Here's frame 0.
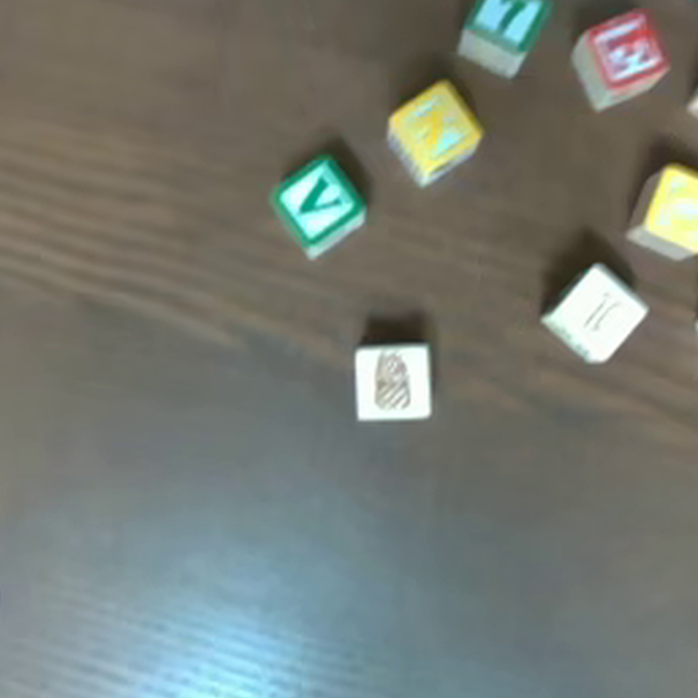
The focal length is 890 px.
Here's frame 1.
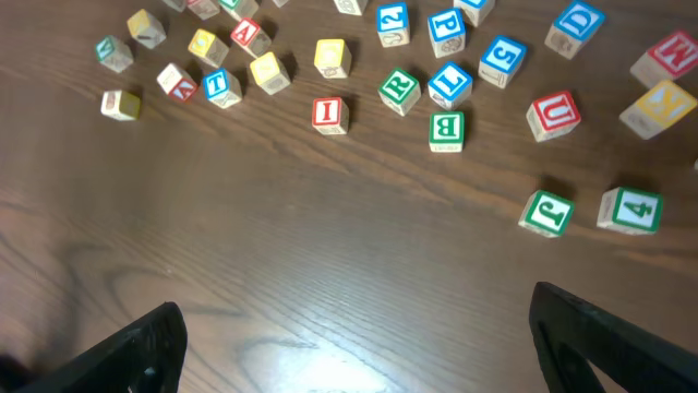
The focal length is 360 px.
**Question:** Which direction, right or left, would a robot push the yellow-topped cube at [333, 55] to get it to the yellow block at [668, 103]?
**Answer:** right

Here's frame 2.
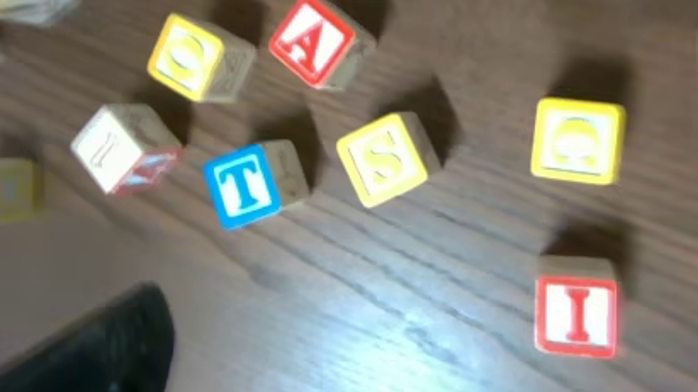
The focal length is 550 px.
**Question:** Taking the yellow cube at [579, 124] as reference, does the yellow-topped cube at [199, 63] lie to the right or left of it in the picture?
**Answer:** left

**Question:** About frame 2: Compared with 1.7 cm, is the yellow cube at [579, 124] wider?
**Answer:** yes

